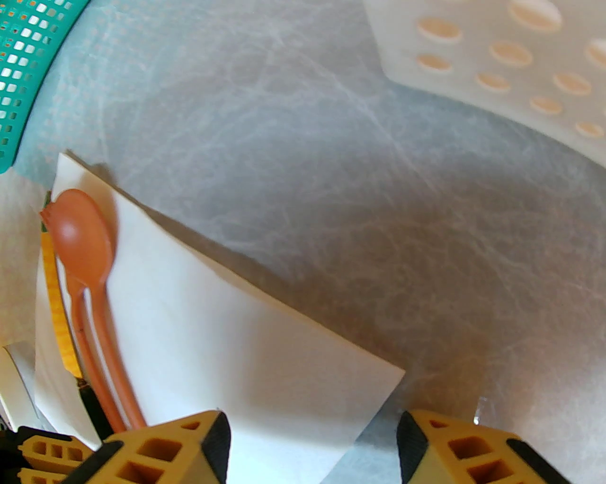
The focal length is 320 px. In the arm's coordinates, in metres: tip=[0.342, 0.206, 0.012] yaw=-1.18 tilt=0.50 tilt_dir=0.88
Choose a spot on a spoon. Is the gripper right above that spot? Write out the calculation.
Spoon: pixel (80, 236)
Spot straight below the gripper: (319, 407)
Offset right in the picture ≈ -0.099 m
Offset up in the picture ≈ 0.059 m
Picture right, in the arm's axes = (cos(yaw), sin(yaw)) = (cos(-1.18), sin(-1.18)) = (0.381, -0.925)
Picture up, in the arm's axes = (-sin(yaw), cos(yaw)) = (0.925, 0.381)
Move = offset right × picture right + offset up × picture up = -0.099 × (0.381, -0.925) + 0.059 × (0.925, 0.381) = (0.017, 0.114) m
Goal = tip + move = (0.342, 0.206) + (0.017, 0.114) = (0.359, 0.320) m
Length of the move = √(0.017² + 0.114²) = 0.115 m
Lined up (within 0.02 m)? 0.115 ≥ 0.02, so no
